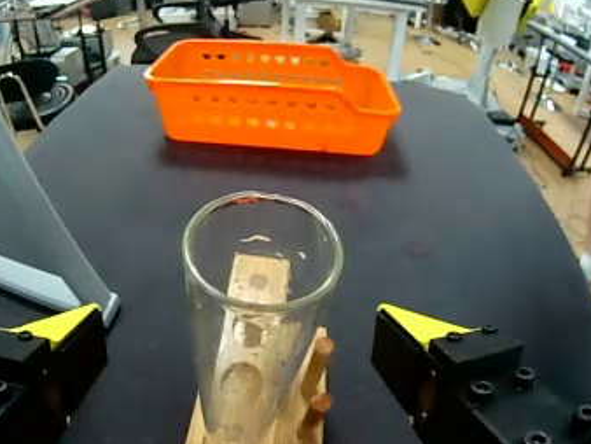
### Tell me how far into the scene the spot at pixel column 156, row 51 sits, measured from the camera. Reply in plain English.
In camera coordinates, the spot at pixel column 156, row 51 has a depth of 133.6 cm.

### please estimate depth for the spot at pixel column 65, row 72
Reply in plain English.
The camera sees the spot at pixel column 65, row 72 at a depth of 195.4 cm.

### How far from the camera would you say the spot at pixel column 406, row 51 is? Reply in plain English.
The camera is separated from the spot at pixel column 406, row 51 by 327.5 cm.

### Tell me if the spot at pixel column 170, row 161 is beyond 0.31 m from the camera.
yep

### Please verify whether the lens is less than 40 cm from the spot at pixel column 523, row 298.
yep

